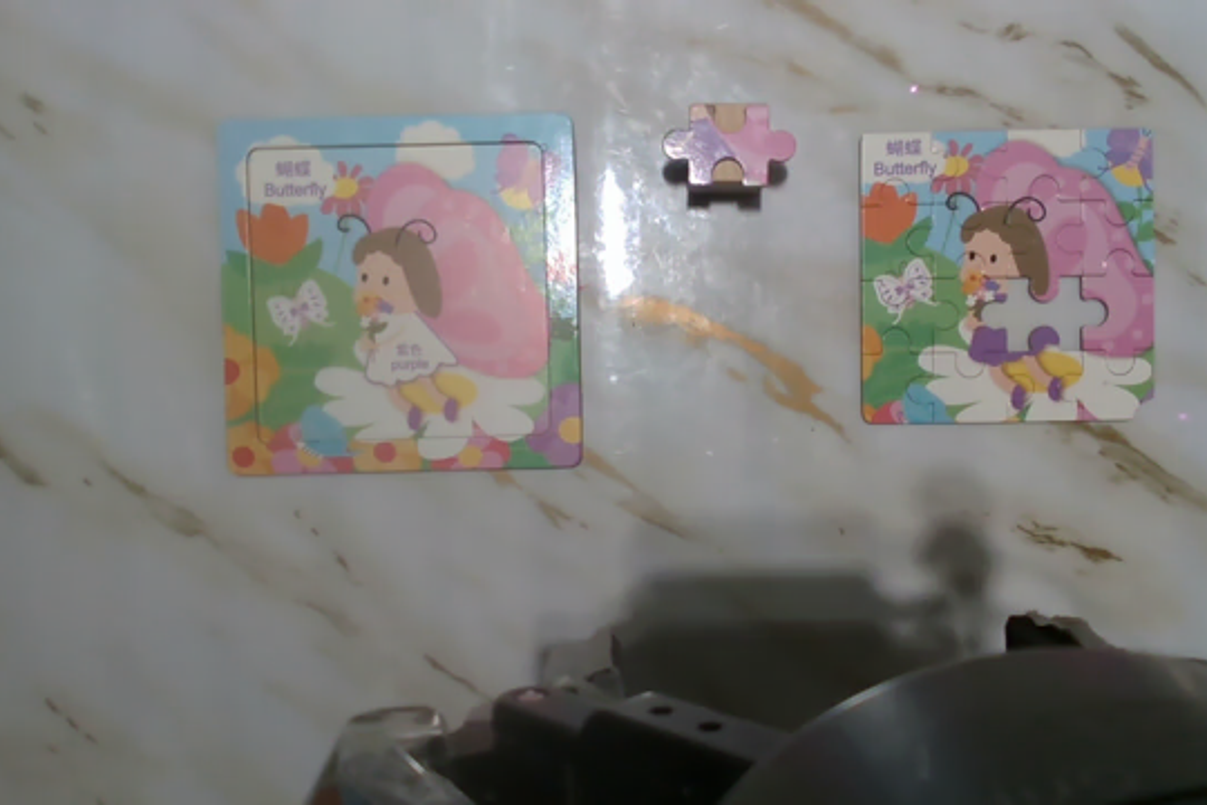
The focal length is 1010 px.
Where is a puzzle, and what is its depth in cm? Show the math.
Position in the image: (1009, 220)
Endpoints: (1006, 133), (1010, 421)
Size in the image = √((1010 - 1006)² + (421 - 133)²) = 288 px
True size ≈ 12.0 cm
Distance = focal length · true size / size in the image = 1010 · 12.0 / 288 = 42.1 cm
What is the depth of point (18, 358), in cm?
42.4
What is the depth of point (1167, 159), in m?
0.423
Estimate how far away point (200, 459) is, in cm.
42.6
